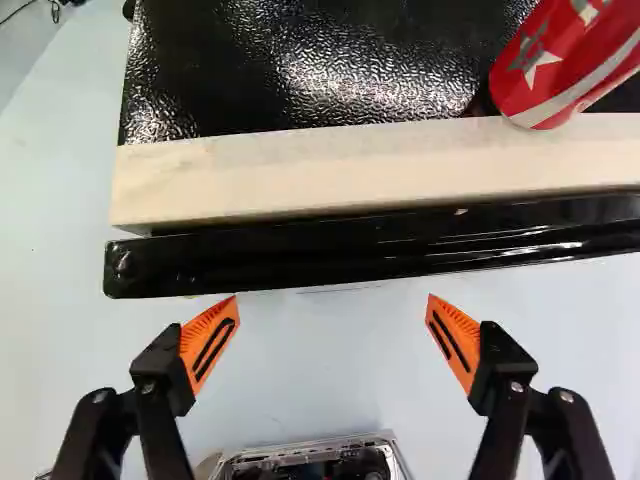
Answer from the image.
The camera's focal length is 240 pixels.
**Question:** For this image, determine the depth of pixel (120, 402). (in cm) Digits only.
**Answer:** 10.4

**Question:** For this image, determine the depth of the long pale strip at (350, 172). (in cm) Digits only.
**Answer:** 14.5

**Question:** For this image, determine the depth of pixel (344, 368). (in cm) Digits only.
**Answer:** 85.8

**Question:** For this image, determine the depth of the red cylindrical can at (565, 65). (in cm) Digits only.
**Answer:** 10.9

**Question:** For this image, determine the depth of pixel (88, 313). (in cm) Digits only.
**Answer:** 86.7

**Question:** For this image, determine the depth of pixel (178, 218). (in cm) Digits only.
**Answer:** 14.0

